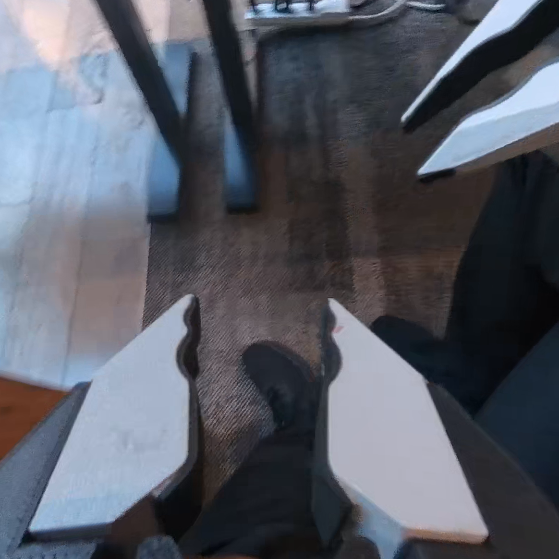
How much is the distance from the spot at pixel [503, 433] to the spot at pixel [34, 460], in centimetres?

25.8

Would the spot at pixel [192, 50] be farther from the viewpoint than the spot at pixel [34, 460]? Reply YES or NO.

YES

From this vantage point, how far off is the spot at pixel [401, 434], in centimetres?

7.6

How far is the spot at pixel [192, 50] away from the spot at pixel [273, 543], in centimetres?

122.3

Say the depth of the spot at pixel [240, 349]. Use centimetres.

78.3

